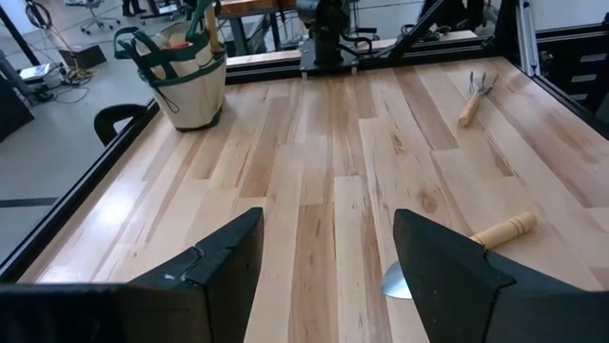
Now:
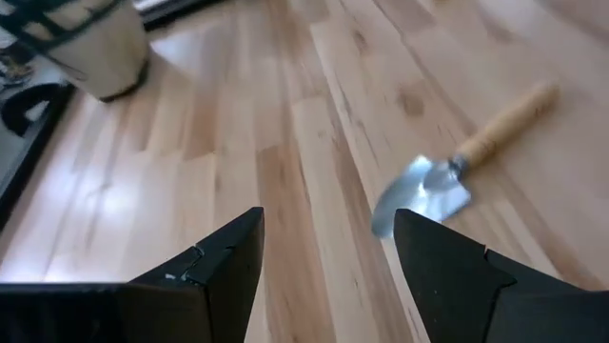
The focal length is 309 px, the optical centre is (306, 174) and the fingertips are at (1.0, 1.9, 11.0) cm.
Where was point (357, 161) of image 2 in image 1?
[378, 234]
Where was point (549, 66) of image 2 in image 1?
[534, 202]
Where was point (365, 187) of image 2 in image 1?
[381, 255]
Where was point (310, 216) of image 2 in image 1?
[335, 266]
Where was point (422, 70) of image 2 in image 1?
[440, 180]
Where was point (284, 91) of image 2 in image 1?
[329, 164]
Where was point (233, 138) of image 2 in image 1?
[283, 190]
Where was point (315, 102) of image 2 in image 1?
[353, 180]
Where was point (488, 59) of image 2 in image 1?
[492, 185]
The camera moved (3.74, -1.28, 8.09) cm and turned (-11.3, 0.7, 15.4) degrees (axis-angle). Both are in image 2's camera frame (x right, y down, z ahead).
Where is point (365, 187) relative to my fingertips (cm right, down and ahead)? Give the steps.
In image 1: (381, 255)
Lens distortion: small
With the camera's turn undone = (381, 255) rotated by (11.3, -0.7, -15.4) degrees = (386, 171)
Shift in x = 386 - 365 = 21 px
Pixels from centre = 386 - 306 = 80 px
Depth = (focal length · move right - pixels from centre · move ahead) / shift = (309 · 3.74 - 80 · 8.09) / 21 = (1155.66 - 647.2) / 21 = 508.46 / 21 = 24.2 cm
Right of the camera = (x - centre x) · depth / focal length = (365 - 306) · 24.2 / 309 = 4.6 cm
Down from the camera = (y - centre y) · depth / focal length = (187 - 174) · 24.2 / 309 = 1.0 cm
Offset = (right, down, depth) - fingertips = (4.6, 1.0, 24.2) - (1.0, 1.9, 11.0) = (3.6, -0.9, 13.2) cm
Between the fingers? no
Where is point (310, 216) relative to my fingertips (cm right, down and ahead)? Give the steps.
In image 1: (335, 266)
Lens distortion: small
With the camera's turn undone = (335, 266) rotated by (11.3, -0.7, -15.4) degrees = (345, 193)
Shift in x = 345 - 310 = 35 px
Pixels from centre = 345 - 306 = 39 px
Depth = (focal length · move right - pixels from centre · move ahead) / shift = (309 · 3.74 - 39 · 8.09) / 35 = (1155.66 - 315.51) / 35 = 840.15 / 35 = 24.0 cm
Right of the camera = (x - centre x) · depth / focal length = (310 - 306) · 24.0 / 309 = 0.3 cm
Down from the camera = (y - centre y) · depth / focal length = (216 - 174) · 24.0 / 309 = 3.3 cm
Offset = (right, down, depth) - fingertips = (0.3, 3.3, 24.0) - (1.0, 1.9, 11.0) = (-0.7, 1.4, 13.0) cm
Between the fingers? no
